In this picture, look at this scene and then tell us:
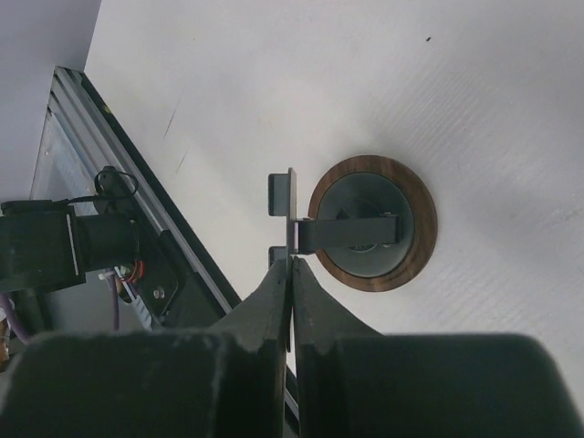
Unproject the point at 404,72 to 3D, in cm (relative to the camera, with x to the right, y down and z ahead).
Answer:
(7.0, -9.5, 22.2)

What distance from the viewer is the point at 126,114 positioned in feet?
1.42

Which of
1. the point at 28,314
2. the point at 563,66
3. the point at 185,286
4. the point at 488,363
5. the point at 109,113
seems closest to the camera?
the point at 488,363

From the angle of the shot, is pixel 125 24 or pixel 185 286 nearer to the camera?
pixel 185 286

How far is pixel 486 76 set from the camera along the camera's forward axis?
195mm

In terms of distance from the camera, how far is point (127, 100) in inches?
16.83

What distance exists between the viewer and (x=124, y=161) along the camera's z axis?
1.462ft

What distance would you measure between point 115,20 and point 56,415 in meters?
0.52

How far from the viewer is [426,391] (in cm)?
3.0

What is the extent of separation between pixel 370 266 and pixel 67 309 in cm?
58.6

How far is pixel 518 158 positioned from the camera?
18.9cm

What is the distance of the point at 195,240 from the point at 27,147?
0.44 metres

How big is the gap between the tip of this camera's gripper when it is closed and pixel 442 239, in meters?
0.12

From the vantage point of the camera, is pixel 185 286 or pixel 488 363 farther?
pixel 185 286

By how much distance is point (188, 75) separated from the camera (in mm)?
353

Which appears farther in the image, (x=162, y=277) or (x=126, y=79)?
(x=126, y=79)

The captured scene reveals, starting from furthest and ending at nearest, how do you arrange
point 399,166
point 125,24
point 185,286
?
point 125,24 → point 185,286 → point 399,166

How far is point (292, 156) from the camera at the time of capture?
282mm

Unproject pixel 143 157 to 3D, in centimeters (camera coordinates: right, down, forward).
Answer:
(-17.6, -7.8, 41.7)

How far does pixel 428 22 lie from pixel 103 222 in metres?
0.36

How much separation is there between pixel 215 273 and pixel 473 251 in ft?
0.79

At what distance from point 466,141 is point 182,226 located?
289 mm

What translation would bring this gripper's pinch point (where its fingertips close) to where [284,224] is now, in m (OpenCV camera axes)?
(-0.006, -0.017, 0.145)

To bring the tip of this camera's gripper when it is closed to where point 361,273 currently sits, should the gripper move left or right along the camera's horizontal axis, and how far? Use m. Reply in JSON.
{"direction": "right", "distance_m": 0.048}

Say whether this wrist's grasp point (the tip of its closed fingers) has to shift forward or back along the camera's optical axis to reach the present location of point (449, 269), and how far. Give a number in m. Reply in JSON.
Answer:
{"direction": "forward", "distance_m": 0.067}

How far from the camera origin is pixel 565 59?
174 millimetres

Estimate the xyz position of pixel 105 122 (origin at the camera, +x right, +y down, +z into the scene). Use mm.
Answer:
(-253, -136, 476)
